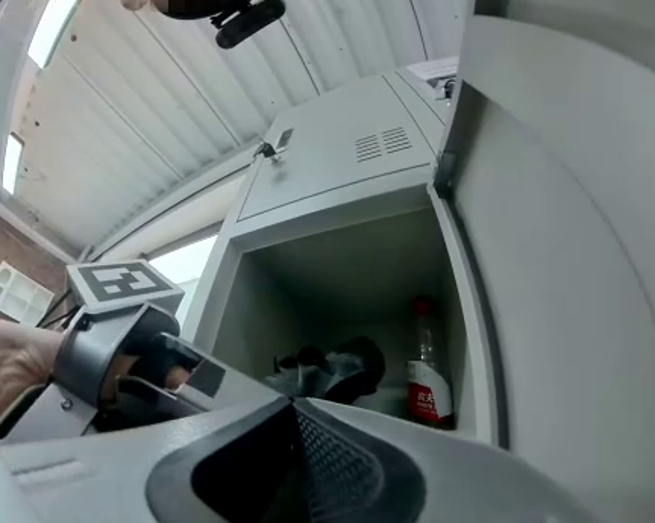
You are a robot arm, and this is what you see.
[request] How far off is the red-capped bottle at (425, 367) from whoever took this picture? Reply in plain English.
[reply] Roughly 32.7 cm from the viewpoint.
[request] quick q: the spot at (109, 208) farther from cam than the spot at (346, 190)? Yes or no?
[reply] yes
[request] How far do you reckon the red-capped bottle at (425, 367) is from the spot at (290, 97)? Reply in plain English.
[reply] Estimated: 174.7 cm.
[request] Quick sanity check: the spot at (290, 97) more than 110 cm out from the camera? Yes or no?
[reply] yes
[request] What's the distance from my viewpoint to the spot at (184, 115)? Reply in plain English.
[reply] It's 143.9 cm away.
[request] For this photo, is the spot at (325, 90) or the spot at (405, 105) closer to the camera? Reply in plain English.
[reply] The spot at (405, 105) is the nearer one.
[request] Can you measure the spot at (325, 90) to the spot at (109, 208)? Reply in plain English.
[reply] Somewhere around 275.7 cm.
[request] How far is it from the spot at (405, 105) over to the spot at (346, 190)? Reply in plain English.
[reply] 21.2 cm or so.
